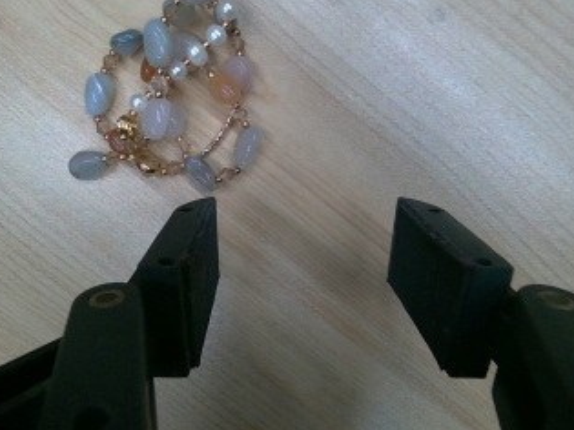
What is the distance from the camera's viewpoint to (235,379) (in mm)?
121

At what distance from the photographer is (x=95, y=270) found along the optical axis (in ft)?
0.388

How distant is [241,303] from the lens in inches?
4.69

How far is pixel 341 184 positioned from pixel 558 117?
2.54 inches

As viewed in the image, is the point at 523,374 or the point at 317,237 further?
the point at 317,237

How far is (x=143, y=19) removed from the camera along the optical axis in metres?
0.112

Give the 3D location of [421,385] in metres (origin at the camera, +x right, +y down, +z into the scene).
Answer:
(0.041, 0.052, 0.121)

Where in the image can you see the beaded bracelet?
(166, 92)

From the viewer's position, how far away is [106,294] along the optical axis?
0.067 m

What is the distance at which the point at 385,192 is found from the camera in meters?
0.117

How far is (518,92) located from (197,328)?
108 mm

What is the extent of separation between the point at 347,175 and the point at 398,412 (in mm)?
74

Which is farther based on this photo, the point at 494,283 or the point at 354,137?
the point at 354,137

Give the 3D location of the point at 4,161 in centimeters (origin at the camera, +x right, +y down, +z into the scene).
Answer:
(-8.5, -1.6, 11.6)

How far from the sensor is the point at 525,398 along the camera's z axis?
2.45 inches

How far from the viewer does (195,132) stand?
11.5 centimetres

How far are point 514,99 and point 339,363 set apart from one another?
0.092 meters
